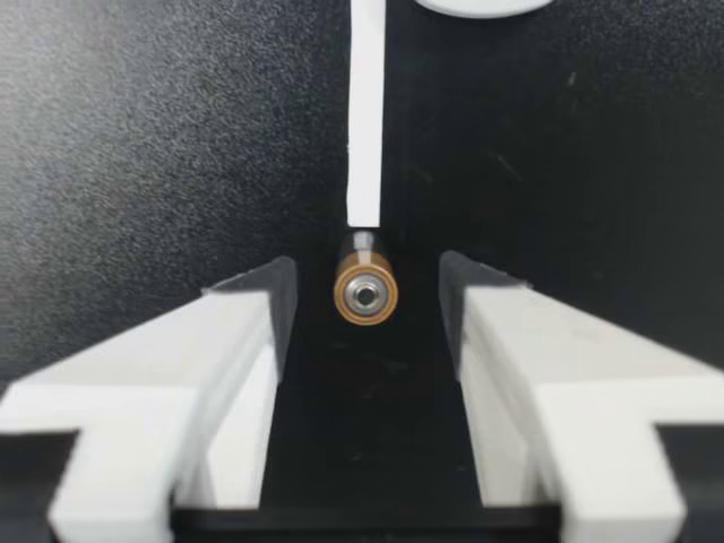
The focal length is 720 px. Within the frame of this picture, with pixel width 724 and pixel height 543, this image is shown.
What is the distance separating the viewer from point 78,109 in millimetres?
195

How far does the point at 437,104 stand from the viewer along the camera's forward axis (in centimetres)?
19.7

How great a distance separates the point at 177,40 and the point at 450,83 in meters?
0.074

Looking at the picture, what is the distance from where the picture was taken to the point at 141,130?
7.73 inches

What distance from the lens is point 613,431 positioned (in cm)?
6.1

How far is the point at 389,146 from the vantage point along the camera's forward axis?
0.200 metres

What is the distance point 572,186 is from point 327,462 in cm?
10.8

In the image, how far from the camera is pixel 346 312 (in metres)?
0.165

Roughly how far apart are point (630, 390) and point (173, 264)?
16.0 centimetres

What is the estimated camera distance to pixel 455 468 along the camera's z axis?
21.9 cm

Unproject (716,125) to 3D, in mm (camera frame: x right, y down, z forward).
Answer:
(100, -44, 201)

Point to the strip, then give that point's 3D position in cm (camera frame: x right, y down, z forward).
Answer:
(364, 113), at (0.2, -4.6, 19.8)

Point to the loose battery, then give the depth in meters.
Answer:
(364,289), 0.163 meters

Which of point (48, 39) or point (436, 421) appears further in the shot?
point (436, 421)

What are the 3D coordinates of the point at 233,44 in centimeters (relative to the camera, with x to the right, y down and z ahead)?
(-3.3, -6.3, 19.2)

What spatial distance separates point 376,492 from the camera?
0.722 feet

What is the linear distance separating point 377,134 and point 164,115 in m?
0.058
